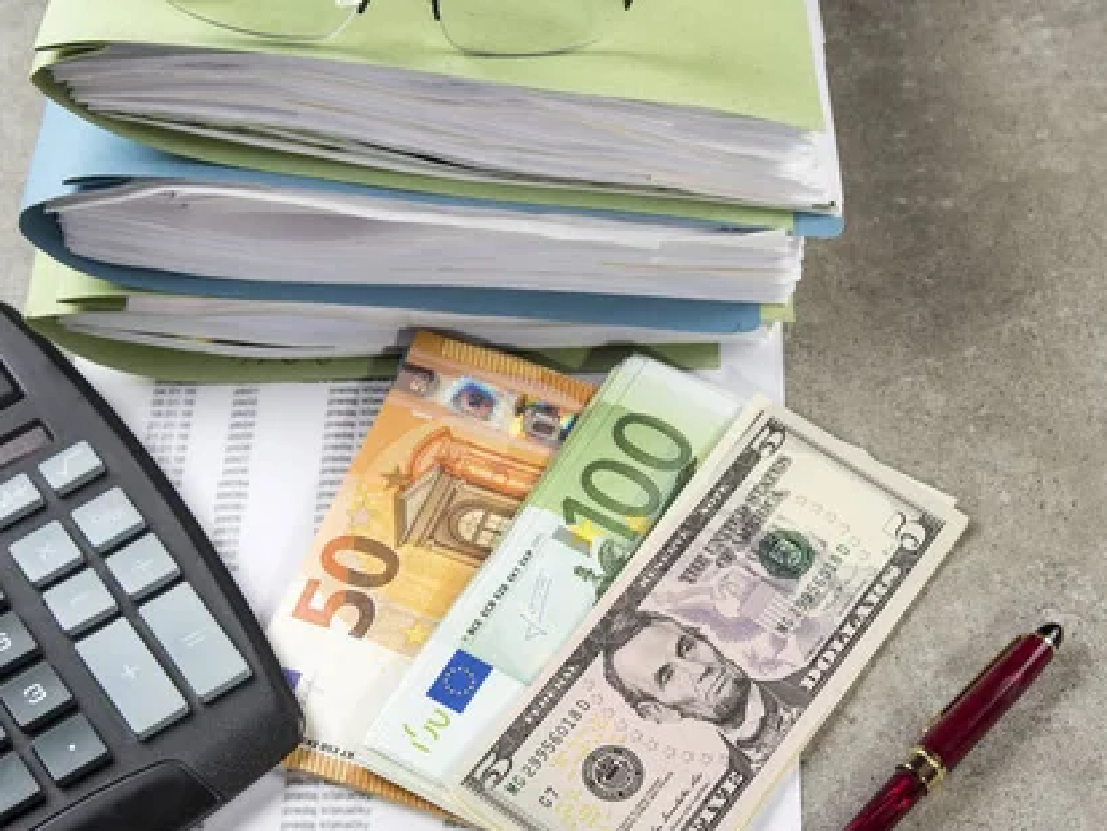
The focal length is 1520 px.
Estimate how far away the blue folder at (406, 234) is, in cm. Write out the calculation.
Edges: (28, 177), (789, 307)
Real size ≈ 30.6 cm
Size in pixels = sqrt((789 - 28)^2 + (307 - 177)^2) = 772 px
Depth = focal length * real size / size in pixels = 1520 * 30.6 / 772 = 60.2 cm
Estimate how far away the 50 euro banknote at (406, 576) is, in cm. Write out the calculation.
Edges: (489, 346), (332, 783)
Real size ≈ 19.3 cm
Size in pixels = sqrt((489 - 332)^2 + (783 - 346)^2) = 464 px
Depth = focal length * real size / size in pixels = 1520 * 19.3 / 464 = 63.2 cm
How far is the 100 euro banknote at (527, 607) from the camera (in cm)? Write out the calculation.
Edges: (692, 376), (393, 782)
Real size ≈ 20.5 cm
Size in pixels = sqrt((692 - 393)^2 + (782 - 376)^2) = 504 px
Depth = focal length * real size / size in pixels = 1520 * 20.5 / 504 = 61.8 cm
